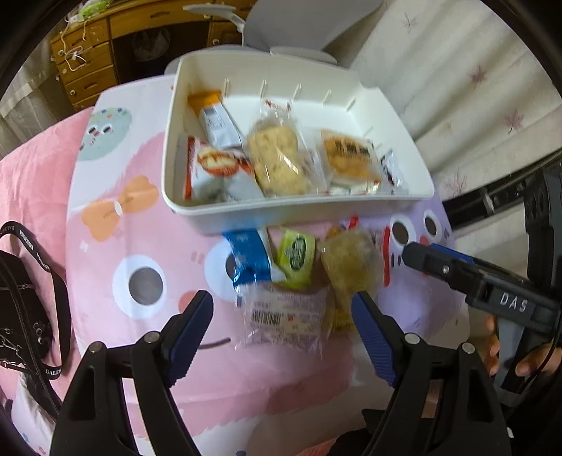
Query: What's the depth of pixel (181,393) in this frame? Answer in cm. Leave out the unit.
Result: 17.0
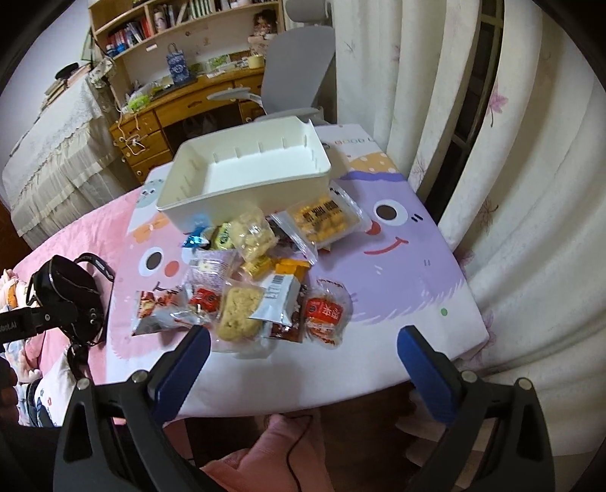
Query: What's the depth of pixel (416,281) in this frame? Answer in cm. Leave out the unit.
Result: 33.2
